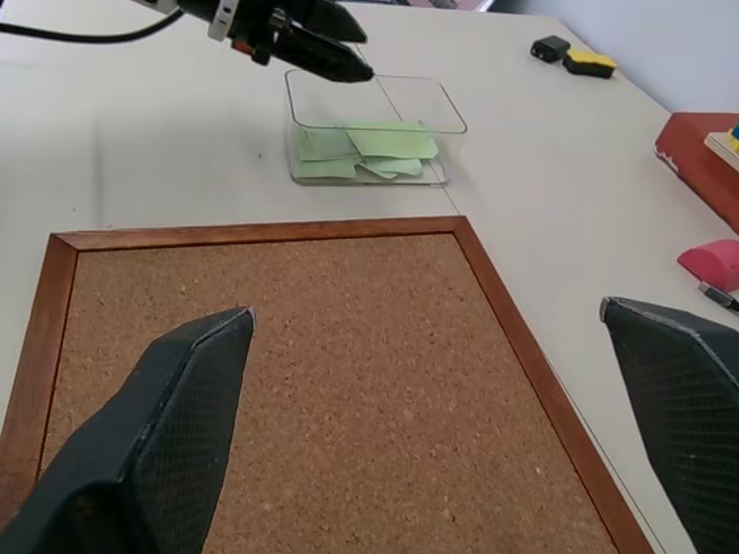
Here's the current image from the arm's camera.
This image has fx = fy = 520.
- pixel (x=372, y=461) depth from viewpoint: 259 millimeters
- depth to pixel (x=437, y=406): 289 millimeters
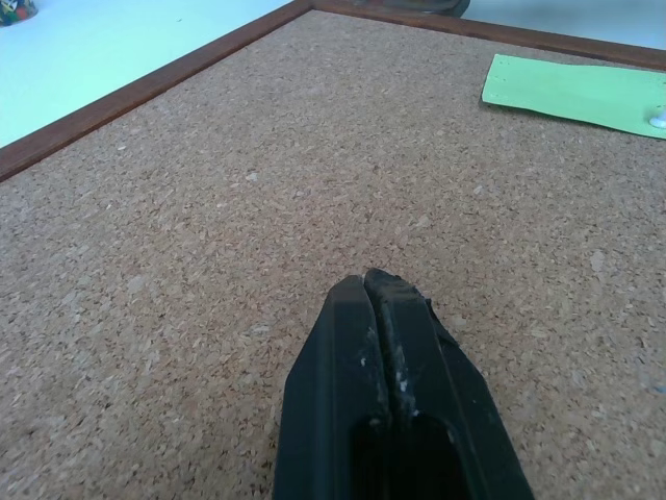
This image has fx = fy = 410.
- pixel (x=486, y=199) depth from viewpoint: 130 millimeters
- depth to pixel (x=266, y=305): 105 millimeters
